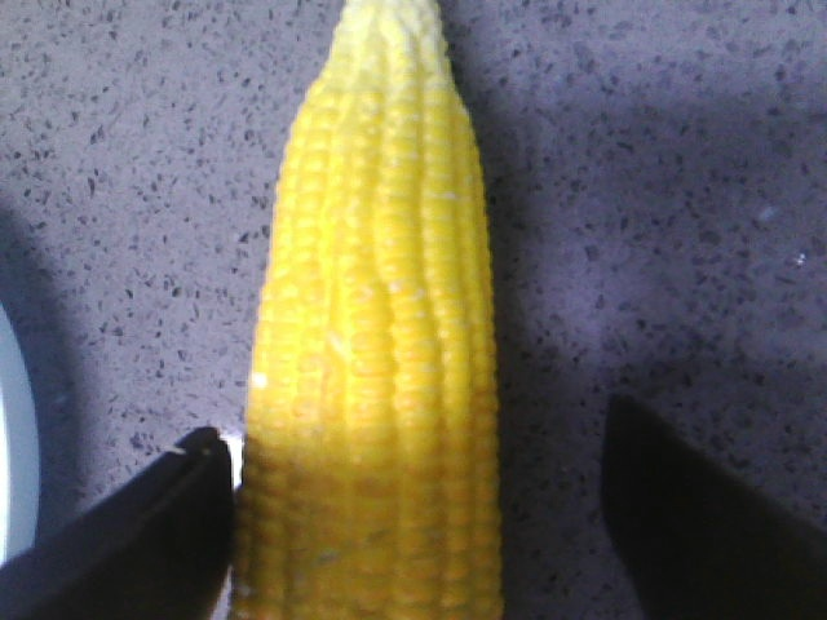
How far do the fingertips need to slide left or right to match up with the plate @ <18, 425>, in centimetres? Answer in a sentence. With respect to the gripper tips, the lateral displacement of the plate @ <18, 425> is 9.7 centimetres to the left.
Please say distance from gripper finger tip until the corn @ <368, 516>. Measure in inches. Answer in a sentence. The Euclidean distance from the gripper fingertips to the corn @ <368, 516> is 0.7 inches.
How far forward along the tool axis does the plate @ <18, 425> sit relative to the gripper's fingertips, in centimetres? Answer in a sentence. The approach depth from the fingertips to the plate @ <18, 425> is about 3.4 centimetres.
